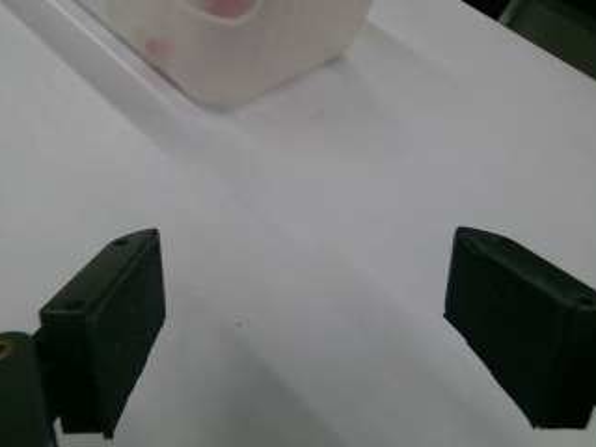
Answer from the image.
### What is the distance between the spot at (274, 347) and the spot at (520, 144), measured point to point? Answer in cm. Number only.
21.3

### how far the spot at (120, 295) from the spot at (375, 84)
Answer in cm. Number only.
22.8

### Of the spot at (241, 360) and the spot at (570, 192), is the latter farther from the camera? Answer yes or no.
Yes

